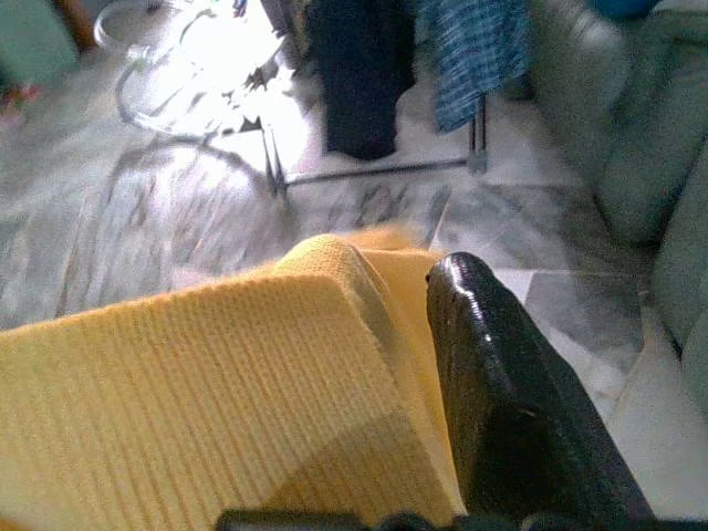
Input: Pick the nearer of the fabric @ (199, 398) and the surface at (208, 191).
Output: the fabric @ (199, 398)
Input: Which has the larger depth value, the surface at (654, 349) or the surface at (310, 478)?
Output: the surface at (654, 349)
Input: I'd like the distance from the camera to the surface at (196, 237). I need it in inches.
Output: 47.8 inches
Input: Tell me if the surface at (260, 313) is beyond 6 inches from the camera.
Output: no
